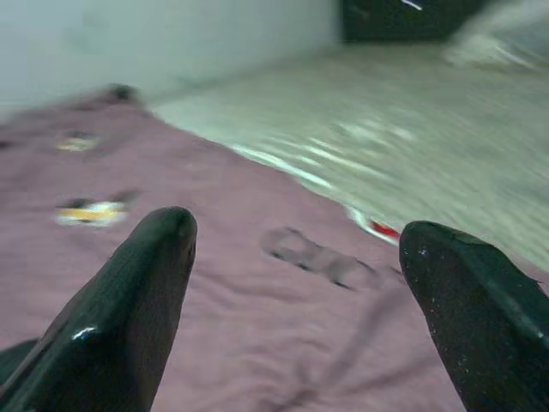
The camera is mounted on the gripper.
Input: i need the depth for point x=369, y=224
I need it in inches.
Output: It's roughly 16.5 in from the lens.
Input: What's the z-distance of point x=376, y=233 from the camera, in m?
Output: I'd estimate 0.385 m.
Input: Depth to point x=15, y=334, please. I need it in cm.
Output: The camera is 33.5 cm from point x=15, y=334.
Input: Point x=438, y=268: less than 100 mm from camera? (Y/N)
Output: Y.
